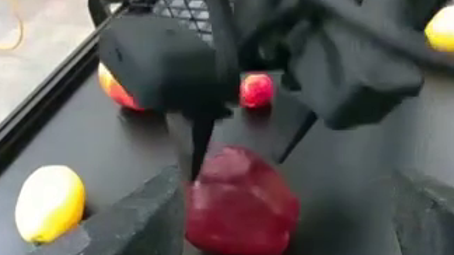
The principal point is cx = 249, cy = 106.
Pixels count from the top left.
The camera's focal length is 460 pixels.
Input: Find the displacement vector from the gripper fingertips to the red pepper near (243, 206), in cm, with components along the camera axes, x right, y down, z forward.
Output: (-1.4, 4.6, 18.5)
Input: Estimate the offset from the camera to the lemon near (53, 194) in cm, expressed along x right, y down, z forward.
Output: (-15.1, 6.8, 34.9)
